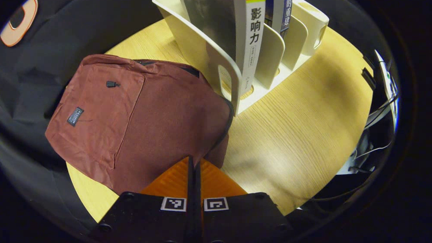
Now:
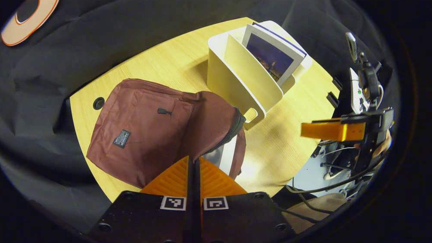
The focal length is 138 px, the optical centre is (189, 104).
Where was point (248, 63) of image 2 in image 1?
hidden
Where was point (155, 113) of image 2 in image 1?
[105, 87]
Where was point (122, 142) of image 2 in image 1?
[74, 120]
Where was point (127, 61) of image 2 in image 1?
[114, 47]
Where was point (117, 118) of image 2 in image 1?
[76, 96]
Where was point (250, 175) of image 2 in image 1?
hidden
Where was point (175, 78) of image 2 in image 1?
[150, 54]
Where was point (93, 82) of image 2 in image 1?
hidden
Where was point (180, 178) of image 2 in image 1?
on the gripper
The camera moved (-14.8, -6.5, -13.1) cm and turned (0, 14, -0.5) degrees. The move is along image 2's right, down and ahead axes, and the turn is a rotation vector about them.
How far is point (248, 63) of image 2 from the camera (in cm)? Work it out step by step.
In image 1: hidden, so can't triangulate
Estimated depth ≈ 33.8 cm
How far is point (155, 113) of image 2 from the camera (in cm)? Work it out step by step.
In image 1: (105, 87)
Lens distortion: too large to triangulate
Estimated depth ≈ 33.7 cm
